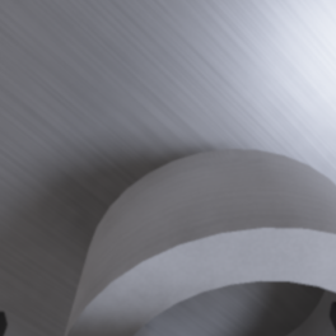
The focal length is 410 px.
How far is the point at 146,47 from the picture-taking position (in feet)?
0.383

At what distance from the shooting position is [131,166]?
0.429 feet

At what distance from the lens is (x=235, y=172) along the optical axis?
0.112 metres

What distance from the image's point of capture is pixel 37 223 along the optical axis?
5.44 inches

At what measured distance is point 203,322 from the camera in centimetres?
15.7

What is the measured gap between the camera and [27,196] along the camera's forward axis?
13.4 cm

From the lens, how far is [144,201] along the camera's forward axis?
0.114 metres

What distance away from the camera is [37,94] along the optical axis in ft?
0.398
